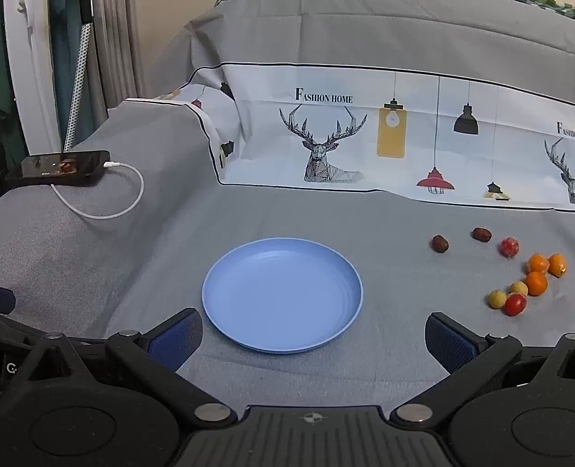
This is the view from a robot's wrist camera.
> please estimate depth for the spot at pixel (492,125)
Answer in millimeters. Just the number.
626
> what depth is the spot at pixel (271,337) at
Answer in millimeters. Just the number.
376
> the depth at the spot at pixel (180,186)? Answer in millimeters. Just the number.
559
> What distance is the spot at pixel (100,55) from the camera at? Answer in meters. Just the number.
0.756
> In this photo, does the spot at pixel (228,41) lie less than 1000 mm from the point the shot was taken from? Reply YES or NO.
YES
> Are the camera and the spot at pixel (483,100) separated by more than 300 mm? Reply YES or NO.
YES
